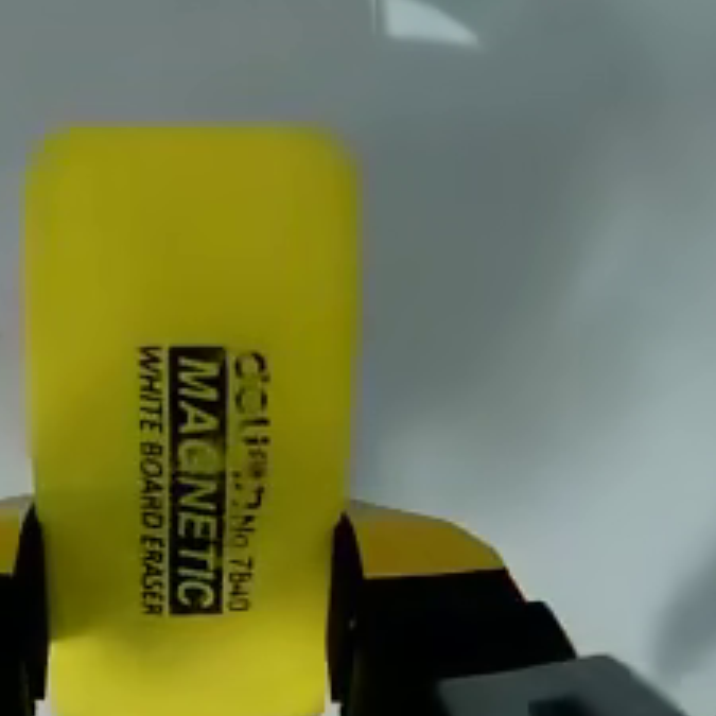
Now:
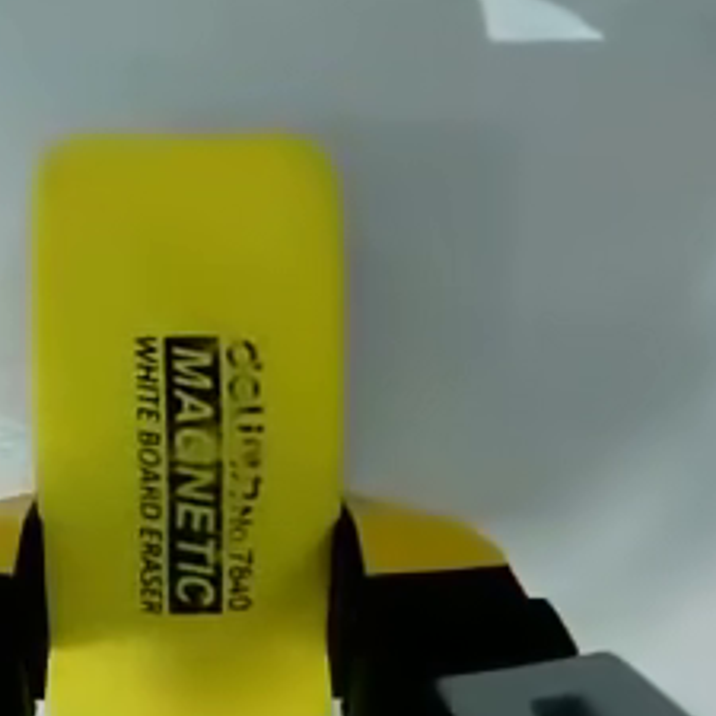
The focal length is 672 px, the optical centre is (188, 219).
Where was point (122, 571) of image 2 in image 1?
moved
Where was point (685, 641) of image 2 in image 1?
hidden
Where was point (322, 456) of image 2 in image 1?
moved
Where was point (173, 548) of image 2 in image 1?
moved
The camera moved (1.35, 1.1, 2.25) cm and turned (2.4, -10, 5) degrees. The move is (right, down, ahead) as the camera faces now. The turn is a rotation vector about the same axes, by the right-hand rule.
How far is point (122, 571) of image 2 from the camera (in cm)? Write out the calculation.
Match in image 1: it moved, so can't triangulate
Depth by eye ~ 8.9 cm
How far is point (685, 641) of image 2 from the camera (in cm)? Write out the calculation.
Match in image 1: hidden, so can't triangulate
Depth by eye ~ 10.4 cm
